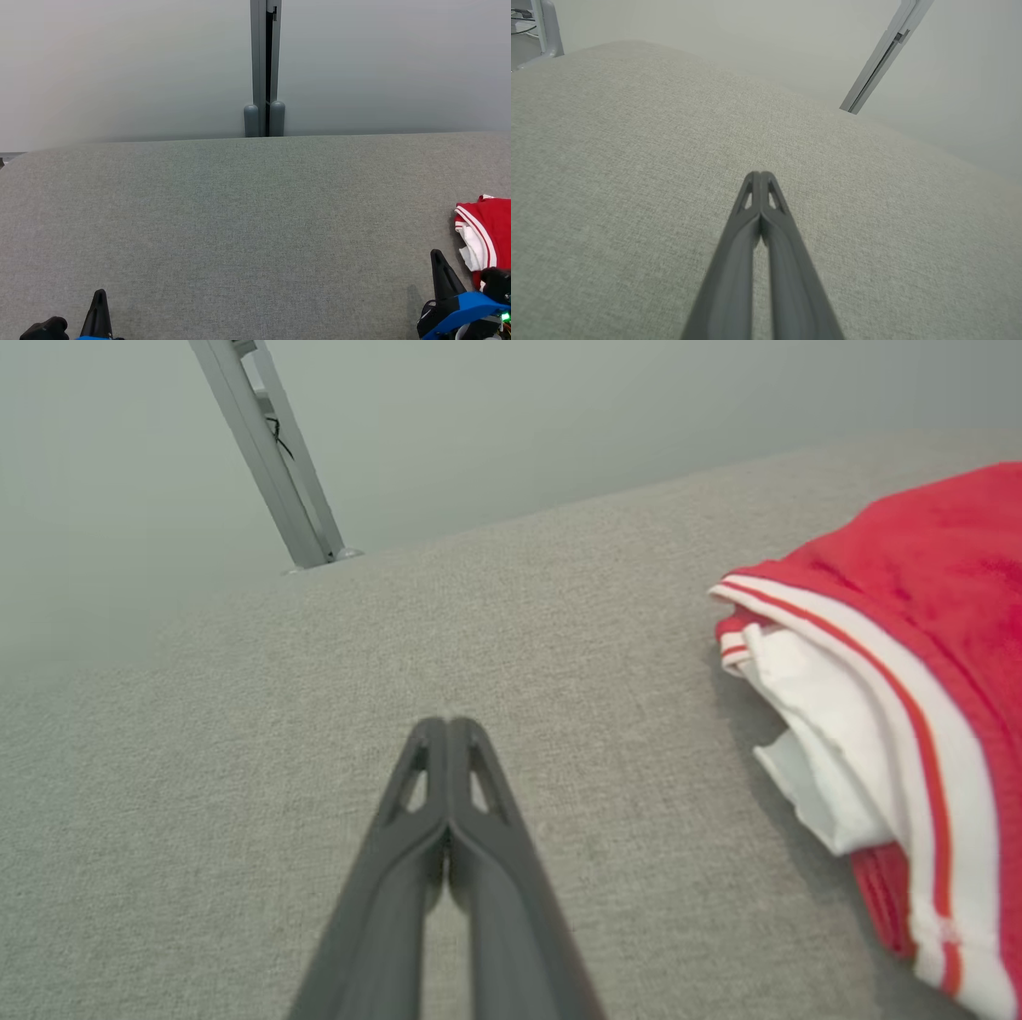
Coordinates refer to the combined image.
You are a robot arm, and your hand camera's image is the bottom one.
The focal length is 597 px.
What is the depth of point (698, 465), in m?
0.64
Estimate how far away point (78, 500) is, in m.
0.67
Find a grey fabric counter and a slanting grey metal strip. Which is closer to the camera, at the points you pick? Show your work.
Grey fabric counter: at (21, 855), depth: about 24.3 cm
Slanting grey metal strip: at (263, 432), depth: about 63.4 cm
Compare the depths: 24.3 < 63.4
Answer: grey fabric counter
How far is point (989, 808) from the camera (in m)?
0.12
